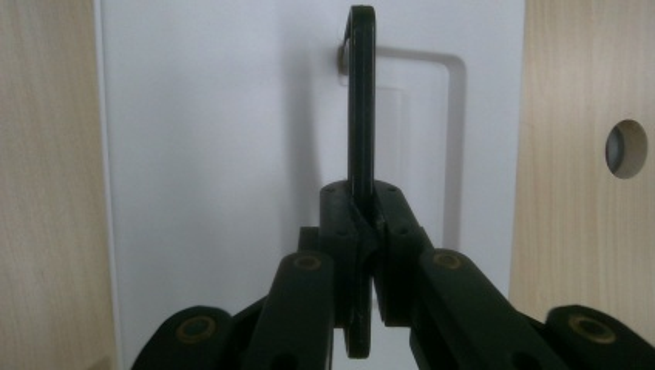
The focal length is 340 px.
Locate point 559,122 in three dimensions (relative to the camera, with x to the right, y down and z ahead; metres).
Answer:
(0.186, -0.050, 0.267)

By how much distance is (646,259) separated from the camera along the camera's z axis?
31.4cm

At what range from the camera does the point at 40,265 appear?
0.18 metres

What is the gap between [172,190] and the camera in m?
0.19

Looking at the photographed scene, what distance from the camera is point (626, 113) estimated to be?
11.18 inches

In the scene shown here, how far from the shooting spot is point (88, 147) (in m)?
0.18

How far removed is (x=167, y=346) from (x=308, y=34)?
18.5 centimetres

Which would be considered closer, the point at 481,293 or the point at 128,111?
the point at 481,293

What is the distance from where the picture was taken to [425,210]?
0.23 m

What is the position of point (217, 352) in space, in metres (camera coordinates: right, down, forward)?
(-0.018, 0.027, 0.054)

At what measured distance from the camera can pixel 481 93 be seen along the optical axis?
0.769 feet

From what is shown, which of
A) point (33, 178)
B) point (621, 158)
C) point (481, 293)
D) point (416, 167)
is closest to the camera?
point (481, 293)

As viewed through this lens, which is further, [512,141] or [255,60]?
[512,141]

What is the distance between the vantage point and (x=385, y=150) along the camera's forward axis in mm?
219

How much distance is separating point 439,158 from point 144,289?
0.664 feet

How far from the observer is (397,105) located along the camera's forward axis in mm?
218

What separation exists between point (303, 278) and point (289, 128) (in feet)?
0.47

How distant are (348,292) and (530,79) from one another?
251mm

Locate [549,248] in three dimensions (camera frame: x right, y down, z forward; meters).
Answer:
(0.186, 0.054, 0.279)

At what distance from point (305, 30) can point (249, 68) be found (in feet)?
0.13

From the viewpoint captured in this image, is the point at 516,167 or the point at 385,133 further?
the point at 516,167

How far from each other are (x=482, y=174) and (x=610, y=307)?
20.3cm

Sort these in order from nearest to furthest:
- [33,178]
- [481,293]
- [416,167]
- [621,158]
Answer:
[481,293] < [33,178] < [416,167] < [621,158]
